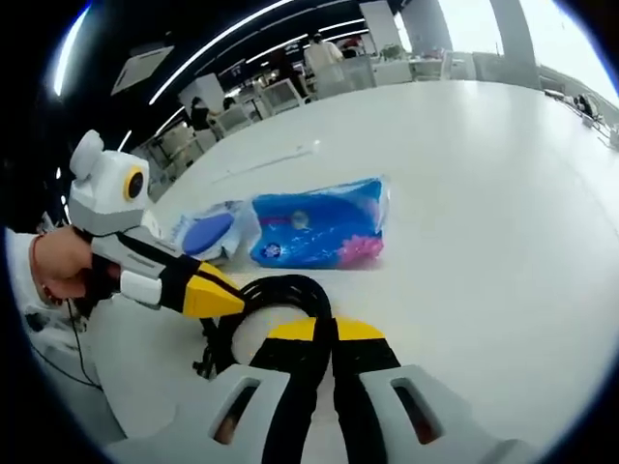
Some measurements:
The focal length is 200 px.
The camera is separated from the blue plastic packet near 319,227 by nineteen centimetres.
The point at 297,99 appears at a camera distance of two hundred twelve centimetres.
The estimated distance from the point at 161,145 to the long white strip near 266,165 is five hundred thirty centimetres.
Measured from the camera, the point at 302,70 is two hundred fifty-seven centimetres away.
Of the long white strip near 266,165 and the point at 420,246, the one farther from the camera is the long white strip near 266,165.
Between the point at 161,145 and the point at 333,75, the object deeper in the scene is the point at 161,145.
